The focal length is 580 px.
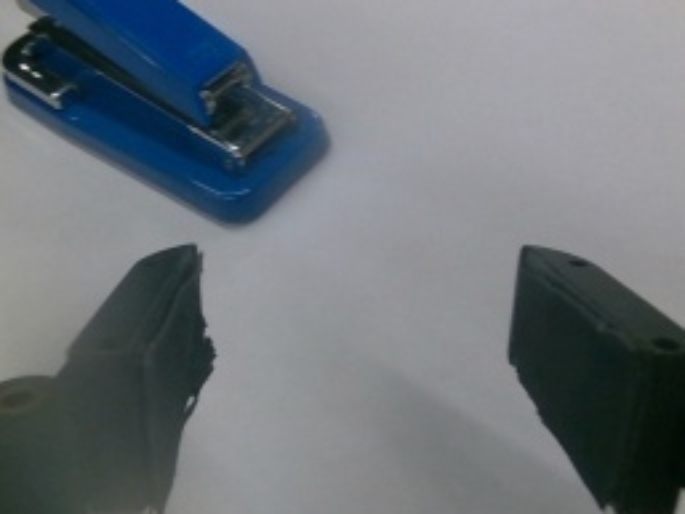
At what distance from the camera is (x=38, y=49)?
211 mm

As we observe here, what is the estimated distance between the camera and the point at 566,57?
0.717 feet

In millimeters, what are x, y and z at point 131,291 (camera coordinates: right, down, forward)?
(-31, 5, 82)

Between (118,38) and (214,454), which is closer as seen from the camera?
(214,454)

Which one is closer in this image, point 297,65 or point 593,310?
point 593,310

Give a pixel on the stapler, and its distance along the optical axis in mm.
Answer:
(147, 78), 171 mm

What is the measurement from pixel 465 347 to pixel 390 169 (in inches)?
2.62

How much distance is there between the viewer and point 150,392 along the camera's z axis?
0.223 feet

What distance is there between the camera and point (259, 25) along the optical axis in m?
0.243

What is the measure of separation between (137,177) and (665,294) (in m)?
0.162

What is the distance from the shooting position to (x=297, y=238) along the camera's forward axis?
0.174 meters

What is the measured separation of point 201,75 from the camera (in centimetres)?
16.5

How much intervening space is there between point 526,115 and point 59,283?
16.1 cm

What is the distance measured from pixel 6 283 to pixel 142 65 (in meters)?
0.078

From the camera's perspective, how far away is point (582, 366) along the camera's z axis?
8.0cm

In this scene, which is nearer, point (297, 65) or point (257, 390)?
point (257, 390)

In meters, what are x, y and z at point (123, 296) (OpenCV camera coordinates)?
(-0.031, 0.006, 0.081)

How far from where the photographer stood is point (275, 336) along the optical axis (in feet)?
0.505
